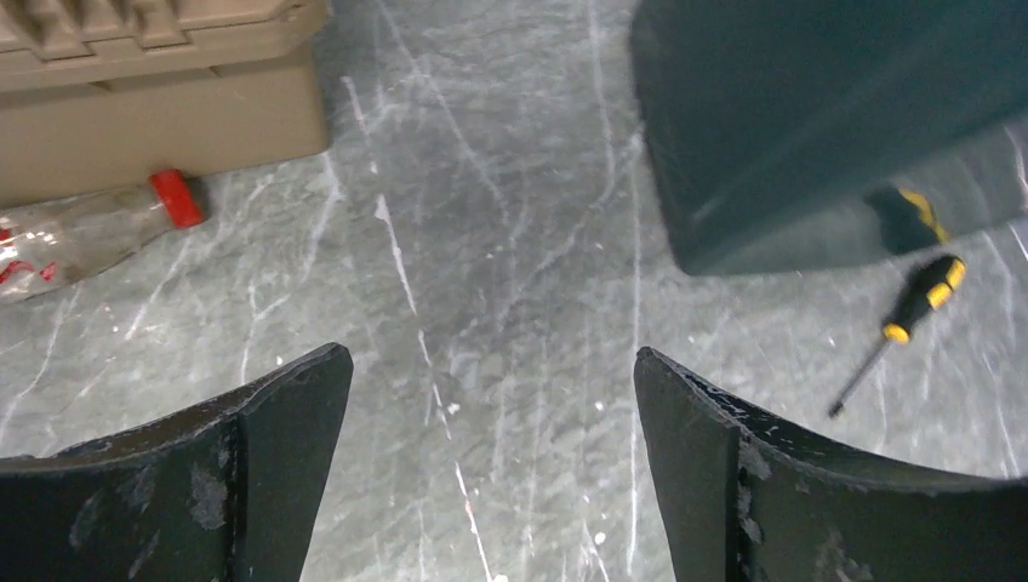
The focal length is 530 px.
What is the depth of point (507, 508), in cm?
37.3
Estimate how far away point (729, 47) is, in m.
0.332
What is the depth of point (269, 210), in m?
0.397
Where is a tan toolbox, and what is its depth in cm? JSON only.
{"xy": [172, 66], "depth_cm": 24.6}
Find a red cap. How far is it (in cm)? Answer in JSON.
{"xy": [165, 181], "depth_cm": 35.0}
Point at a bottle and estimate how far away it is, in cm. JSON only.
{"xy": [69, 237], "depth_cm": 32.9}
